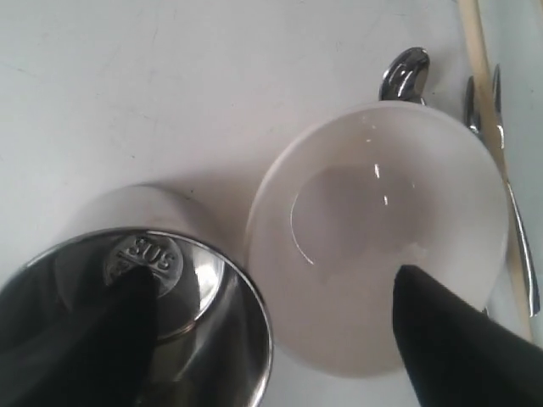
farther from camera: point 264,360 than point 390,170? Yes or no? no
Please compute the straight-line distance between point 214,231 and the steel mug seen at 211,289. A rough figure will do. about 29 mm
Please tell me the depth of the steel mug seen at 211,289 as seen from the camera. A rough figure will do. about 205 mm
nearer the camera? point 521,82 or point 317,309 point 317,309
